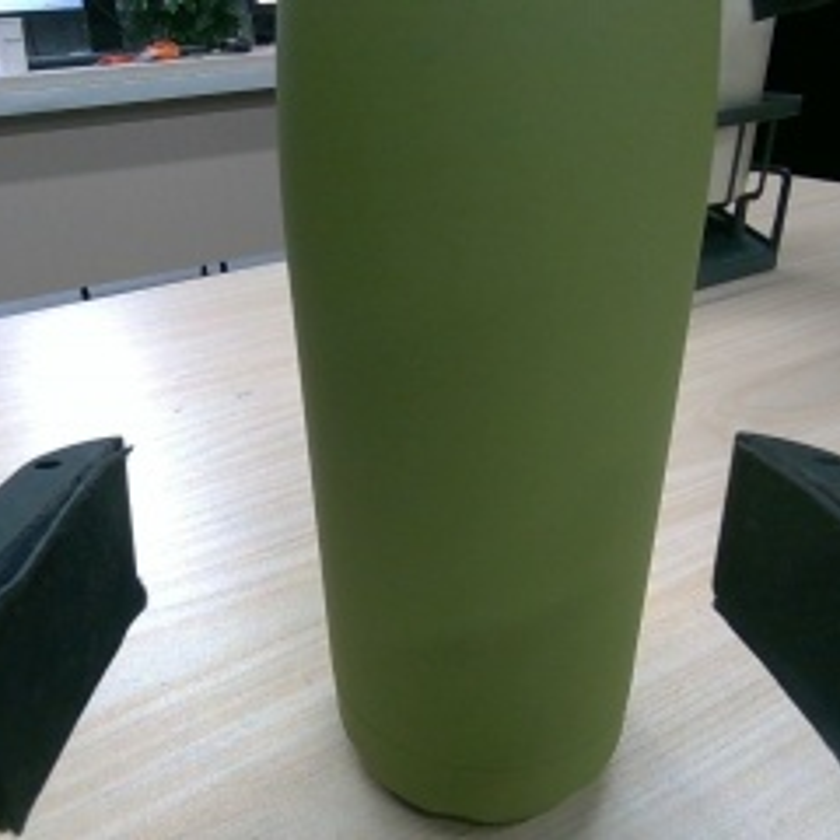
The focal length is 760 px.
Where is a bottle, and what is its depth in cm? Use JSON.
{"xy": [491, 404], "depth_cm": 11.9}
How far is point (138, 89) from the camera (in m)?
1.467
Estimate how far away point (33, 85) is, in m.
1.405
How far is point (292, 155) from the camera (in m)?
0.118
